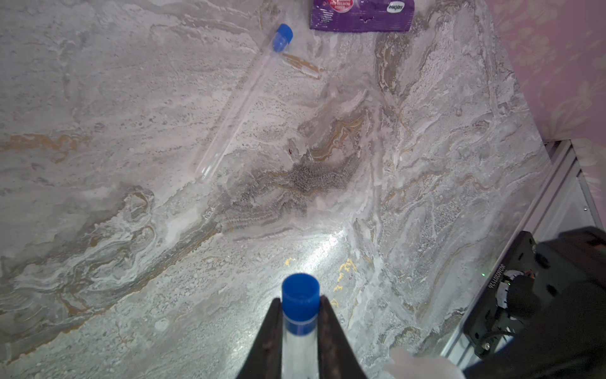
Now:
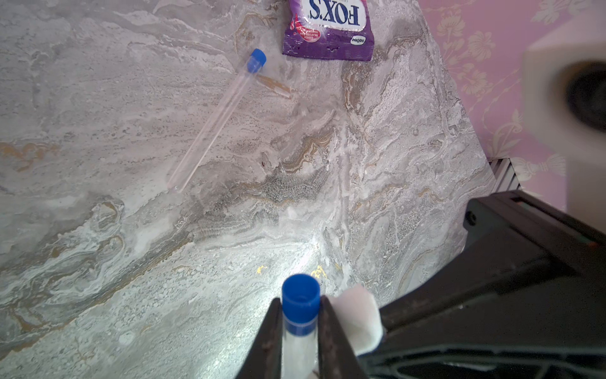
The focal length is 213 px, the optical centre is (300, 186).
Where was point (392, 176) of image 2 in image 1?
[430, 162]
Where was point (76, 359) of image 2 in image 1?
[117, 342]
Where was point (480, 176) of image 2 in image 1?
[533, 161]
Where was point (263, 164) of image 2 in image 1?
[290, 151]
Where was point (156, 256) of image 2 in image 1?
[186, 247]
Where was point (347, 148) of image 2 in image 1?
[381, 133]
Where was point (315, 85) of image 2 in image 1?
[345, 62]
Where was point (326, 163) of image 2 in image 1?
[357, 149]
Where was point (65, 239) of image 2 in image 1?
[101, 229]
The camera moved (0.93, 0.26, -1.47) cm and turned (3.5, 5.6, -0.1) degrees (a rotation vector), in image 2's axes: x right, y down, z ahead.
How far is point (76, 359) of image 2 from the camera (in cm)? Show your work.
In image 1: (117, 342)
Lens distortion: small, but non-square pixels can throw off triangulation
Depth by eye ~ 16.5 cm
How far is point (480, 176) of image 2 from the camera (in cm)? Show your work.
In image 1: (533, 161)
Lens distortion: small
With the camera's turn undone = (533, 161) rotated by (-3.5, -5.6, 0.1) degrees = (491, 176)
Parallax in x = 491 - 480 = 11 px
Pixels from centre = 491 - 300 = 191 px
Depth = (focal length * move right - pixels from centre * move ahead) / parallax = (213 * 0.93 - 191 * (-1.47)) / 11 = (198.09 - (-280.77)) / 11 = 478.86 / 11 = 43.5 cm
